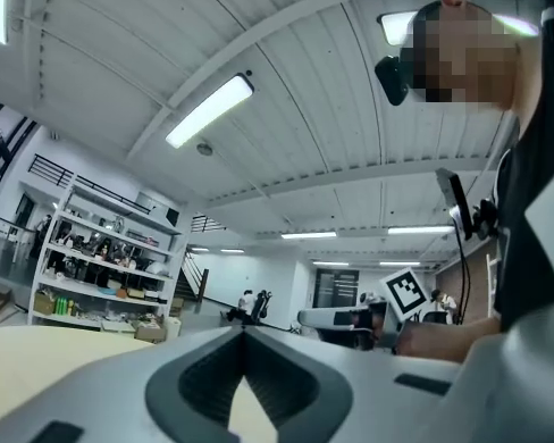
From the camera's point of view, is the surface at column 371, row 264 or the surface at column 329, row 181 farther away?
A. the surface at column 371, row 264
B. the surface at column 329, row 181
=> A. the surface at column 371, row 264
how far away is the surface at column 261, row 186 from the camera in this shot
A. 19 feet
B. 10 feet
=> B. 10 feet
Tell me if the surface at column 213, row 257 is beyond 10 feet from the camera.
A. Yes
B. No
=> A. Yes
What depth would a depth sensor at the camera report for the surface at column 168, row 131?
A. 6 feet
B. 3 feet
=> A. 6 feet
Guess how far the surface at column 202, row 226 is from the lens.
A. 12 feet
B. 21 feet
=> B. 21 feet
